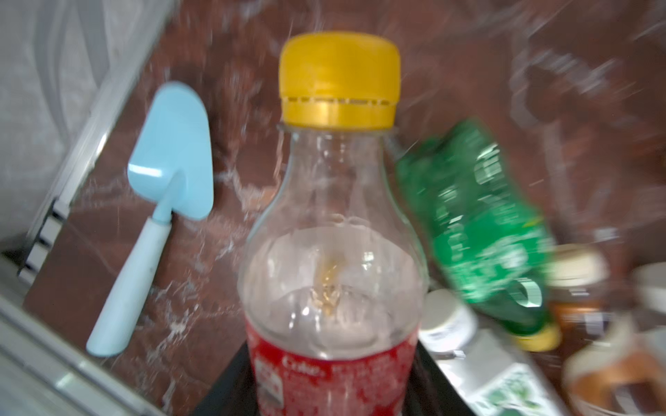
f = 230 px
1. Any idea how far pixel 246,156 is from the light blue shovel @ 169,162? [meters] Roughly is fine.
Around 0.06 m.
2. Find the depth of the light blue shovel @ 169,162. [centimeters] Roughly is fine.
Around 19 cm.
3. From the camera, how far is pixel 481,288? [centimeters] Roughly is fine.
Around 15 cm.
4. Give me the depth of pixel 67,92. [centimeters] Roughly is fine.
Around 22 cm.
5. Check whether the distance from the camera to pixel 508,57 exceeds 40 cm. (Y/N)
N.
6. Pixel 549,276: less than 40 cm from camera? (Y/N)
Y.
